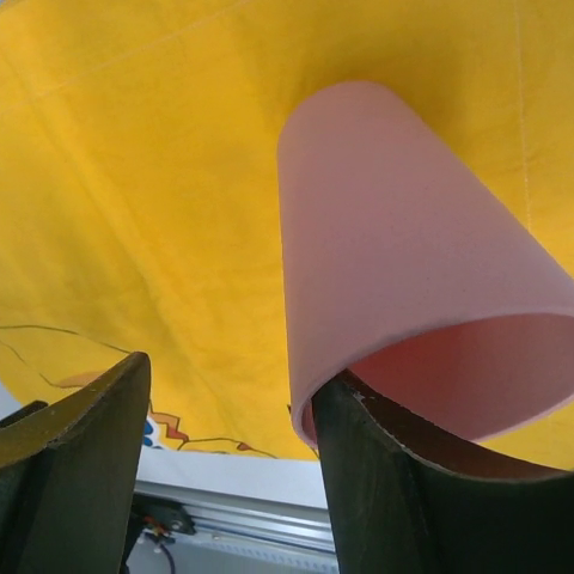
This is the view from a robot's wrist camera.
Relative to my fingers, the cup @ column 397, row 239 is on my right.
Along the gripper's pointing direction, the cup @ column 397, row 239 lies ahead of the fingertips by 0.7 cm.
